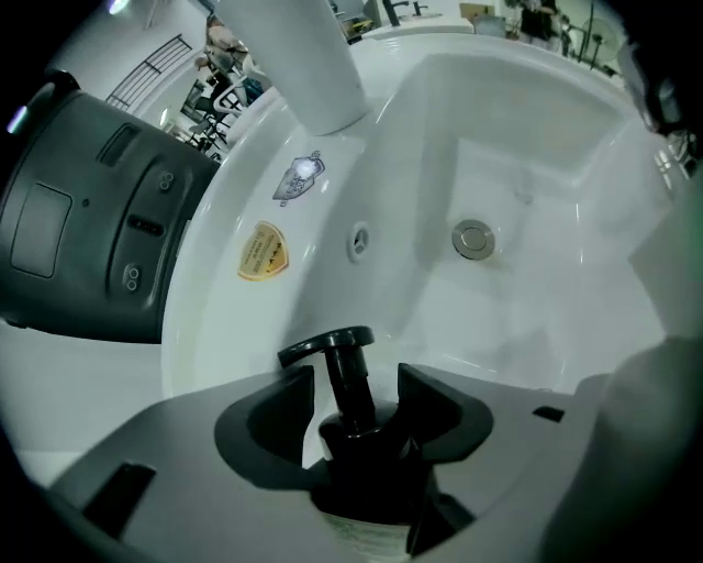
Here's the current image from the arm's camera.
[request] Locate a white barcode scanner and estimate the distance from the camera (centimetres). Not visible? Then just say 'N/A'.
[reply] N/A
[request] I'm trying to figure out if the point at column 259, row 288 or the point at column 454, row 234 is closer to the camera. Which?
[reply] The point at column 259, row 288 is the nearer one.
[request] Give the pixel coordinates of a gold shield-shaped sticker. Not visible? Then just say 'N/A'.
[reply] column 261, row 252
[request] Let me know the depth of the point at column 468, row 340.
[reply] Maybe 17 centimeters.
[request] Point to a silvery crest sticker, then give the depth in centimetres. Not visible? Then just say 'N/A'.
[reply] column 299, row 177, 10 centimeters
